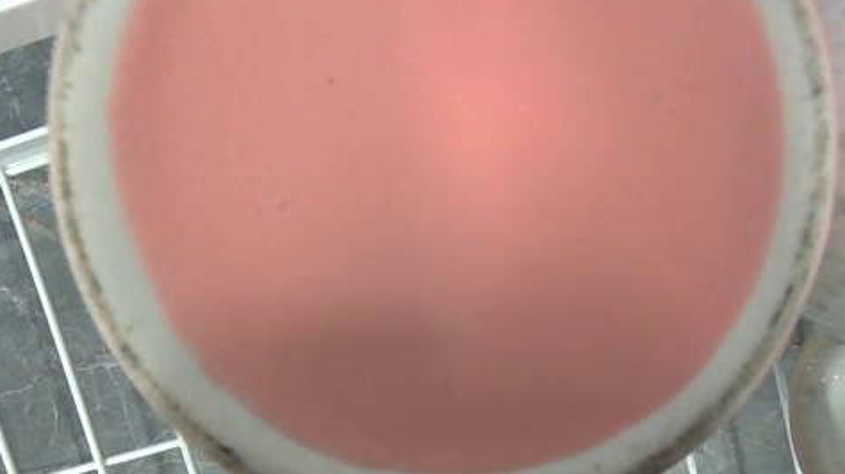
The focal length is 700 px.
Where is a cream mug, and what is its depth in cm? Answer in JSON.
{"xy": [444, 195], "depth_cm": 6.7}
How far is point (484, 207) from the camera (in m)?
0.067
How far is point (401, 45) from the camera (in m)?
0.066
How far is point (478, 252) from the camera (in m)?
0.067
